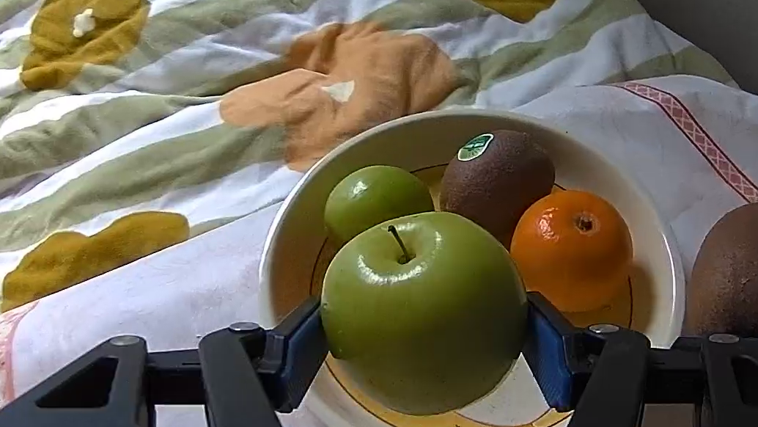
Which way would a fan aimed from the orange at (570, 243) at the brown kiwi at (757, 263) push the air, right or left as seen by the camera?
right
Measured horizontally, which side edge of the photo is a longer distance from the bowl at (513, 419): left or right?
left
Someone directly behind the camera, looking where it looks, wants to face the brown kiwi. Should they turn left or right?
right
Scanning the photo from left to right, which object comes up first: the green apple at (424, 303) or the orange at (570, 243)?
the green apple
If a ripple spread out evenly in all directions from the camera, which object would it pass first, the green apple or the orange at (570, 243)?
the green apple
After exchanging the positions of the orange at (570, 243) and the green apple, would the camera see the green apple as the more distant of the two?
yes
